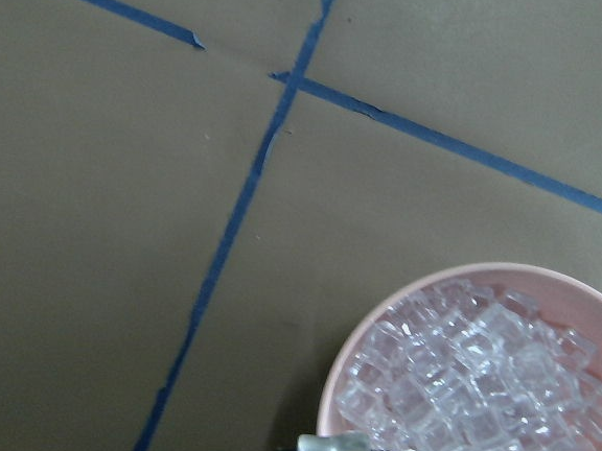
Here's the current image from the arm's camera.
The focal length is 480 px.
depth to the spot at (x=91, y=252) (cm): 37.2
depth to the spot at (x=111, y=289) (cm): 37.2
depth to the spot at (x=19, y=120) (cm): 37.2
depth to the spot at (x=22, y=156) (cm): 37.3
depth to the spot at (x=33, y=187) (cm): 37.2
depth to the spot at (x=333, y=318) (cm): 36.8
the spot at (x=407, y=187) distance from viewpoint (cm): 36.6
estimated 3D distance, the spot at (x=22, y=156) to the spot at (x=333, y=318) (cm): 27.3
